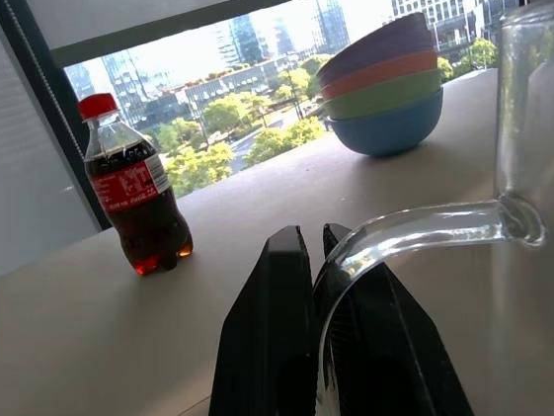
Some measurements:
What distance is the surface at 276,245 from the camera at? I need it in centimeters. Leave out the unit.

8.0

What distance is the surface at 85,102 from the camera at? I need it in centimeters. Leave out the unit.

29.7

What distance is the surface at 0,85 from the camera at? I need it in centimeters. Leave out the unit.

61.3

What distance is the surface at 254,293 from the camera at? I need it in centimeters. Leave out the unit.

7.0

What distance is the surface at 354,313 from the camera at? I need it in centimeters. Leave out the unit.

6.6

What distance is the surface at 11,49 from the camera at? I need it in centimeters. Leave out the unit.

59.0

